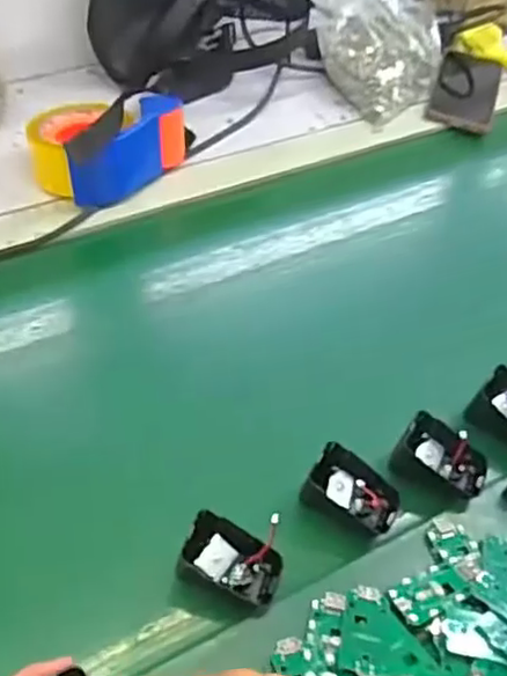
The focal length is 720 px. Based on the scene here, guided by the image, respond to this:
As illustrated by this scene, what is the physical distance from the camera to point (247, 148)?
84.3cm

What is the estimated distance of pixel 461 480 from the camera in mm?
543

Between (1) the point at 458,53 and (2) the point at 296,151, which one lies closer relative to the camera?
(2) the point at 296,151

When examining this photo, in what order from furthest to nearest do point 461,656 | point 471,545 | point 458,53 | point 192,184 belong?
1. point 458,53
2. point 192,184
3. point 471,545
4. point 461,656

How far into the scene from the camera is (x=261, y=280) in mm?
709

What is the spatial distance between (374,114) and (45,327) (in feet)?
1.63

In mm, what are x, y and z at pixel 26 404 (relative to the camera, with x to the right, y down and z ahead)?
(-213, 62, 656)

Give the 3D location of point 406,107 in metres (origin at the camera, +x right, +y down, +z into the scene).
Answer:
(0.181, -0.272, 0.926)

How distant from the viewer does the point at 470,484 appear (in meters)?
0.55

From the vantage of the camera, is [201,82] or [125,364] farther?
[201,82]

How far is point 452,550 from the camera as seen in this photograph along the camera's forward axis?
0.51m

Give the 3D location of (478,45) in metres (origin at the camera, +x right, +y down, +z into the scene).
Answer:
(0.295, -0.382, 1.044)

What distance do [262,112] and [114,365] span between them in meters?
0.39

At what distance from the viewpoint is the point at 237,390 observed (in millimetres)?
709

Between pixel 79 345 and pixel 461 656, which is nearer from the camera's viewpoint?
pixel 461 656

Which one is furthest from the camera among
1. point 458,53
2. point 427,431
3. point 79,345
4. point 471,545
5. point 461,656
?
point 458,53

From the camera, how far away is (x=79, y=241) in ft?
2.27

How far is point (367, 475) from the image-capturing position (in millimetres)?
518

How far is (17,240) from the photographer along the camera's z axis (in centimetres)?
67.8

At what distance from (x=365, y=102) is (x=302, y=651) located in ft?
2.18

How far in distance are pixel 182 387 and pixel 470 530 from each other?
300 mm

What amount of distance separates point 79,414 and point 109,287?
12.6 centimetres

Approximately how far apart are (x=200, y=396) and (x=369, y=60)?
0.47 m
